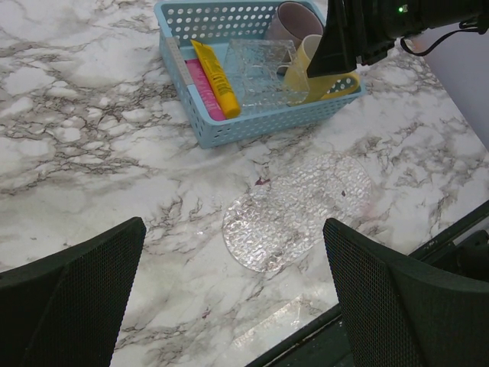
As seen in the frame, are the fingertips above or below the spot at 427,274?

Above.

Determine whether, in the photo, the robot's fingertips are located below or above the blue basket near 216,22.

Below.

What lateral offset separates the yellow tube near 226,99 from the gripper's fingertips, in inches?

Left 1.0 inches.

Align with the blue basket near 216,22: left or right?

Left.

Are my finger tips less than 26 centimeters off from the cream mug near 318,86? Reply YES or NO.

NO.

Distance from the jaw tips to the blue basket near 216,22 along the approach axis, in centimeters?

44.1 centimeters.

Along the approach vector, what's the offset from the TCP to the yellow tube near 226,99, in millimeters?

314 millimeters.

